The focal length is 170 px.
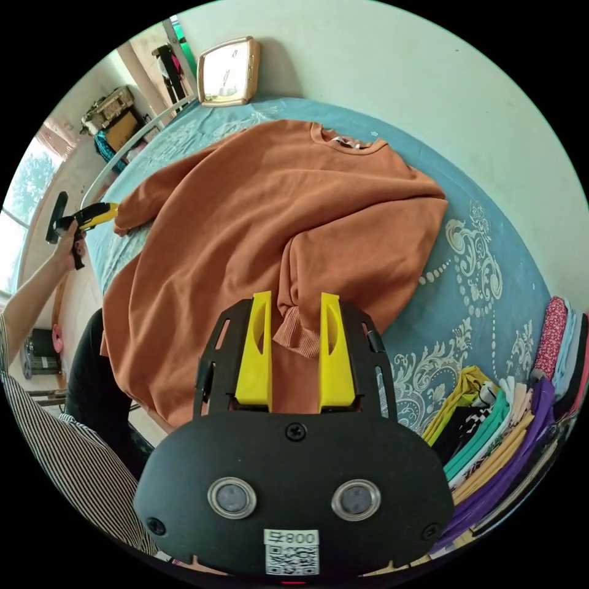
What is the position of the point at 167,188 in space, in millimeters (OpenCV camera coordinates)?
(-341, -293, 320)

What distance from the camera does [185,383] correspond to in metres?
0.230

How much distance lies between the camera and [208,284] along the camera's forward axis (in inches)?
10.18

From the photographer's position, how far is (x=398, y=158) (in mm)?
264

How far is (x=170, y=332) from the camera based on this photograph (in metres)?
0.246

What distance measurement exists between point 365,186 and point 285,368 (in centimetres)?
32.7

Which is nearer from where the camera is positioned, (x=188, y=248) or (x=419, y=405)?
(x=419, y=405)

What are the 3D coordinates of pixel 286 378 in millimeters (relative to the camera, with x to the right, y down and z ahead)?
(-14, 114, 231)

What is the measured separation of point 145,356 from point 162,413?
4.59 inches

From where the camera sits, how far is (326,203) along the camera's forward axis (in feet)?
0.814

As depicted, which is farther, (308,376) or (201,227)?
(201,227)

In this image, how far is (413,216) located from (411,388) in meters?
0.292

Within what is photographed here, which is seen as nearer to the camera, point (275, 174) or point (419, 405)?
point (419, 405)

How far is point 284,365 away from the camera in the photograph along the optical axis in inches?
9.18

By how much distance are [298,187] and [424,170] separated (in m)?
0.343

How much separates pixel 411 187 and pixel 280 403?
1.457ft

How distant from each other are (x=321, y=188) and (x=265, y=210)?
0.349 feet

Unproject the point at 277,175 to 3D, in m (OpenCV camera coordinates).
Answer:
(-0.036, -0.245, 0.291)

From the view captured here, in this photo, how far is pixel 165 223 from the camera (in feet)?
0.931

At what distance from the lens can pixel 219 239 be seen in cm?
27.1

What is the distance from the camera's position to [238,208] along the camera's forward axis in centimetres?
28.1
